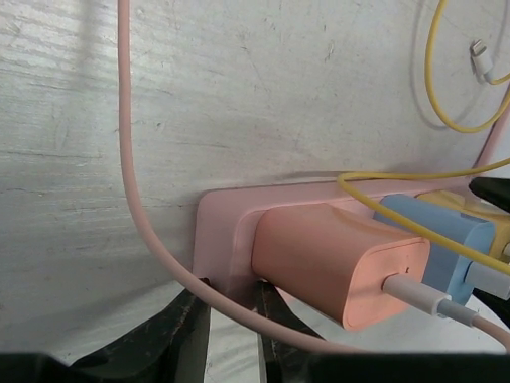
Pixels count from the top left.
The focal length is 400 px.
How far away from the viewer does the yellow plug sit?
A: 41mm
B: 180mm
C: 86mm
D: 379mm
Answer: B
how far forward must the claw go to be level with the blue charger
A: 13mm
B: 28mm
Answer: A
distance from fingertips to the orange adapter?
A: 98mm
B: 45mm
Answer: B
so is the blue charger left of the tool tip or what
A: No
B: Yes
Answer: A
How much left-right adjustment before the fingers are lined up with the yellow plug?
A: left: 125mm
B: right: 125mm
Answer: B
